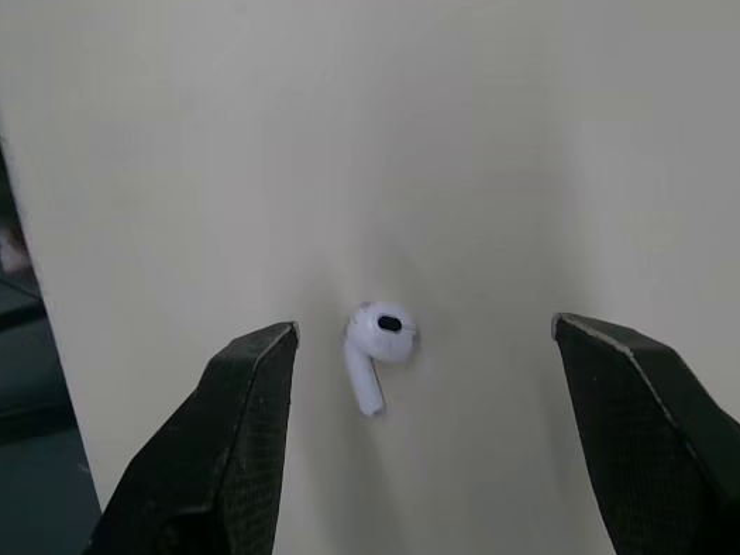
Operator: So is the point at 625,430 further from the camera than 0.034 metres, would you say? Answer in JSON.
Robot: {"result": true}
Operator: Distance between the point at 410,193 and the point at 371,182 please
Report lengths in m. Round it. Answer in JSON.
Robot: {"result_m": 0.01}
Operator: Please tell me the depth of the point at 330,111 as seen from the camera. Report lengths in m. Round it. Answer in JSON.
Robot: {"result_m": 0.13}
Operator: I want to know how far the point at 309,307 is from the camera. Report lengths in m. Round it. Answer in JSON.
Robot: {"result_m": 0.14}
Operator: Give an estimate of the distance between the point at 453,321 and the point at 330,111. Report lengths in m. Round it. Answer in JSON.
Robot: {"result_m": 0.06}
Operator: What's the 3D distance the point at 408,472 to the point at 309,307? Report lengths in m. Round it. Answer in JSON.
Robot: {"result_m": 0.05}
